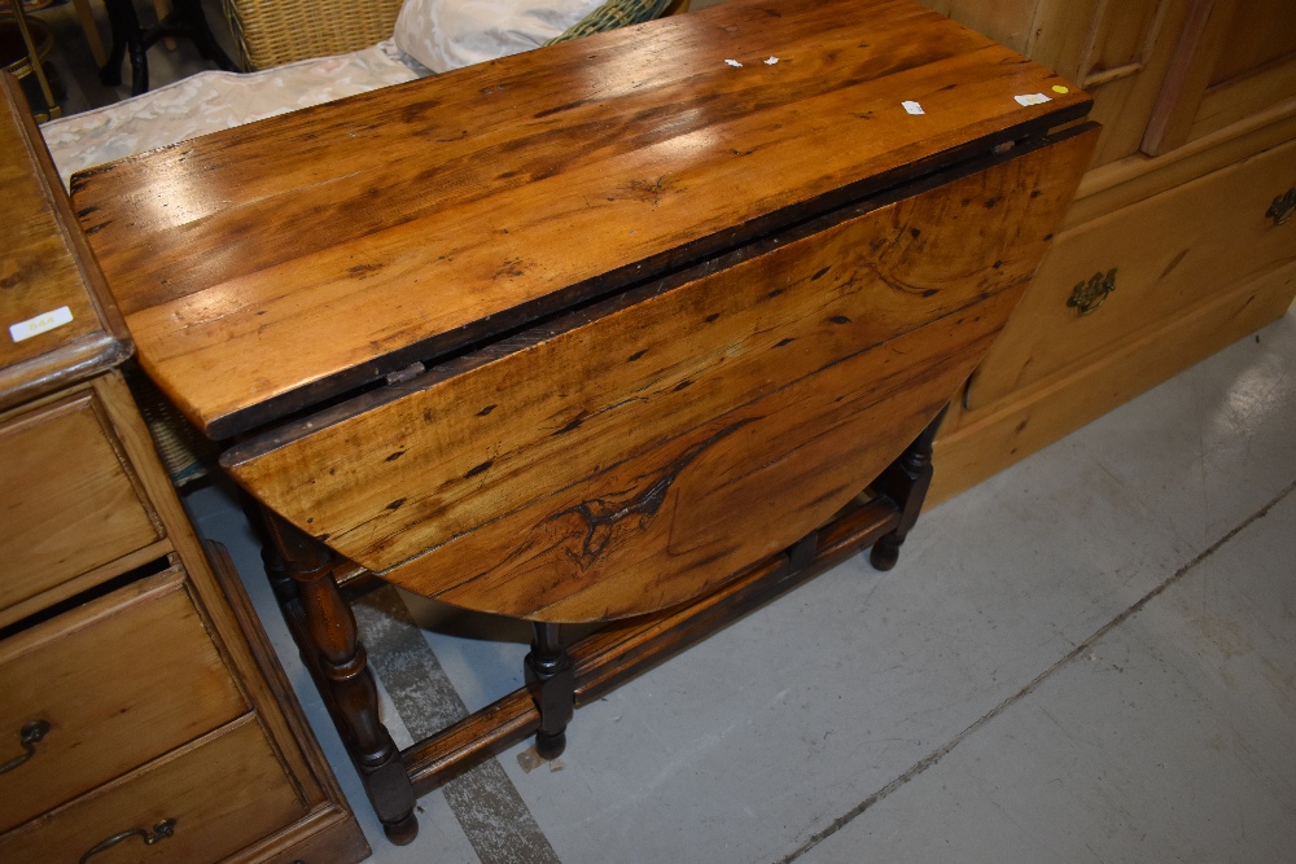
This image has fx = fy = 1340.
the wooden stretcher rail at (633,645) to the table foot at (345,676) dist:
1.4 ft.
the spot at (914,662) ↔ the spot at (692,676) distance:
1.1 ft.
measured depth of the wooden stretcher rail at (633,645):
5.8 ft.
